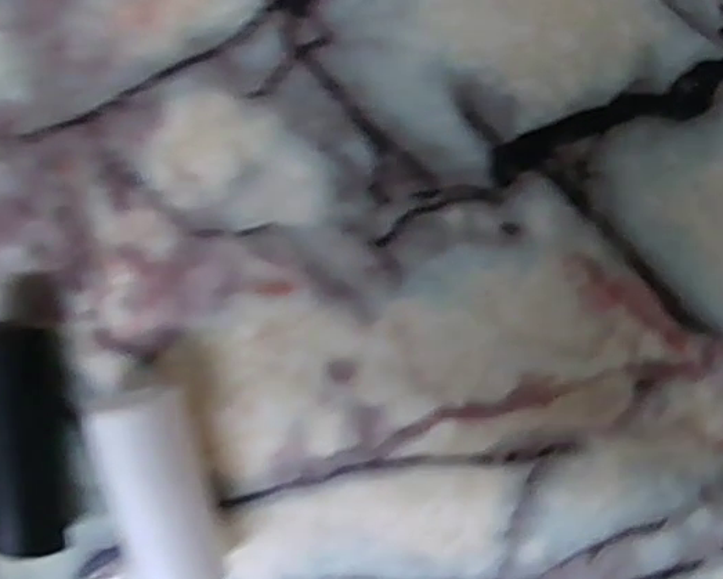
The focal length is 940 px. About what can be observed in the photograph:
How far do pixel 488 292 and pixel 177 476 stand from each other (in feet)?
0.169

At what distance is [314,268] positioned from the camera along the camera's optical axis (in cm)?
13.4

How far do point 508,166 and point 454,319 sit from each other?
2.3 cm

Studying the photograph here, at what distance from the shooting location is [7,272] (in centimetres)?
14.7

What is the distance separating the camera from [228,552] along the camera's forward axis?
145mm

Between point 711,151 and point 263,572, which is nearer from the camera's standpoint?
point 711,151

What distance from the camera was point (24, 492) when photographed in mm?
140

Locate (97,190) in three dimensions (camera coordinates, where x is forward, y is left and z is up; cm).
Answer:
(14.1, 4.1, 1.5)

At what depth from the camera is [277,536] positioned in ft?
0.469

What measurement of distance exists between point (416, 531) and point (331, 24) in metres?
0.075

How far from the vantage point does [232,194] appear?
0.135 m

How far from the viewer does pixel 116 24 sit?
136mm

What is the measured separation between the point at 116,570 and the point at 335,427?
4.9 cm

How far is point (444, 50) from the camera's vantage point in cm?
12.5

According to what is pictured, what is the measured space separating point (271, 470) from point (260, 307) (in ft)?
0.084

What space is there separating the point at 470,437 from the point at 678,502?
0.107 feet

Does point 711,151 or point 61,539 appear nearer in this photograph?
point 711,151

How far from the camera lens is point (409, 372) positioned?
134 millimetres

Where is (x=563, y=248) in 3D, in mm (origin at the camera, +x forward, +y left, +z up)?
(125, -28, 5)

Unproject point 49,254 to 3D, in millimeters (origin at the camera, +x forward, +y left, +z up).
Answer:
(145, 50, 5)

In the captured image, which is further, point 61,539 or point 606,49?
point 61,539
